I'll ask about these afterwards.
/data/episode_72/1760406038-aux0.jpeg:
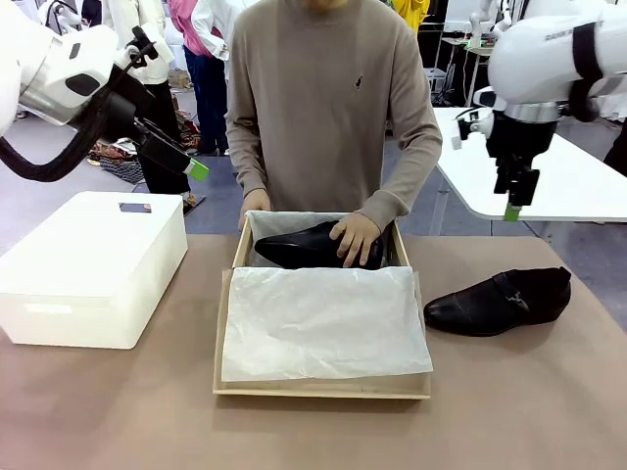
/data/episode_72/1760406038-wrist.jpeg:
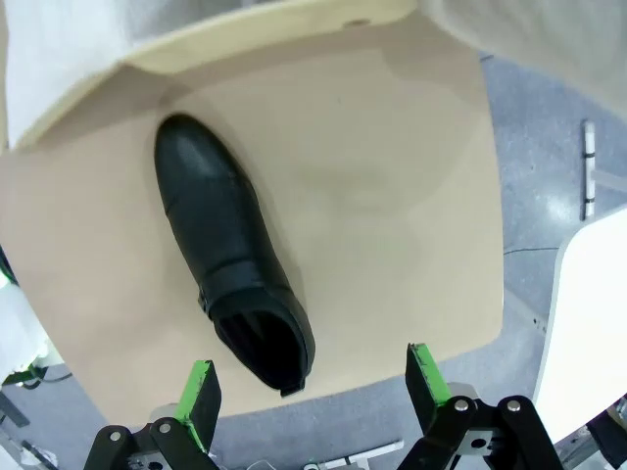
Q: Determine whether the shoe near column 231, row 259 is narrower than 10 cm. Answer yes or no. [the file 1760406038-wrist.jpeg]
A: yes
